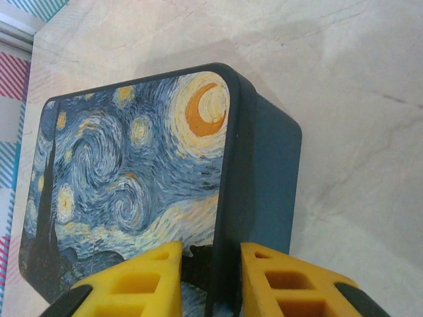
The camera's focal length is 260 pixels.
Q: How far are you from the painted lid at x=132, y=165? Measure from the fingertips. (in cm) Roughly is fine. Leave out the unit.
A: 5
